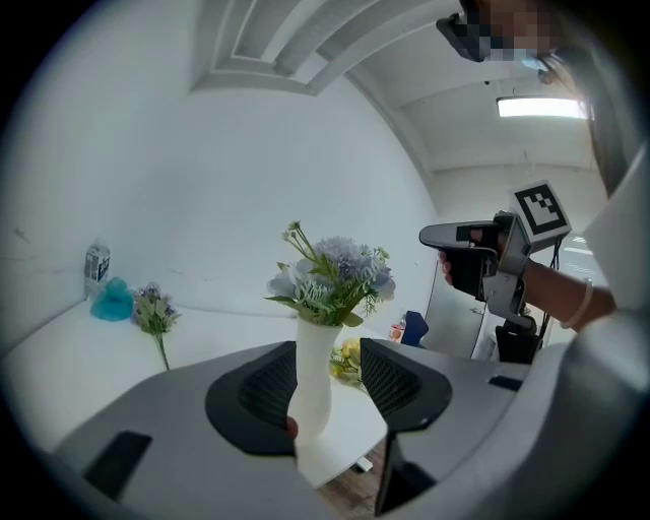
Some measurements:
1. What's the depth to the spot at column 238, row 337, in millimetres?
Somewhere near 403 millimetres.
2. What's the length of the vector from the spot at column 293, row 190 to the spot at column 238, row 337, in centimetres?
About 63.7 centimetres apart.
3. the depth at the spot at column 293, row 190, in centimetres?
66.9 centimetres from the camera.
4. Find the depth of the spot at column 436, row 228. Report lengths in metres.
Around 0.182 metres.
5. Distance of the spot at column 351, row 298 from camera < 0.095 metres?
No
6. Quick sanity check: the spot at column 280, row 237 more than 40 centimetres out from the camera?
Yes
